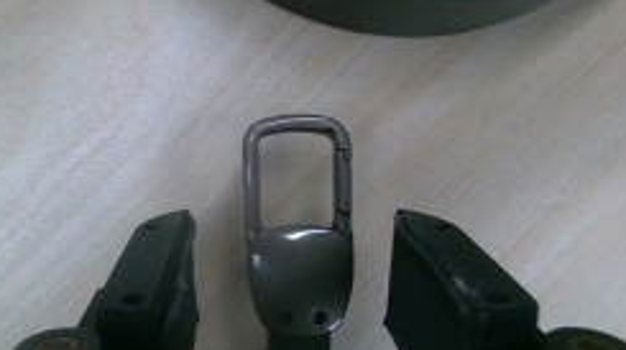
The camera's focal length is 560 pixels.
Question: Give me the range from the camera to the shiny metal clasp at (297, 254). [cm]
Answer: 8.8cm

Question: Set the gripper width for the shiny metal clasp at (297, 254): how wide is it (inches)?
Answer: 0.7in

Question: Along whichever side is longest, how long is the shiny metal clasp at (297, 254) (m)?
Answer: 0.036m

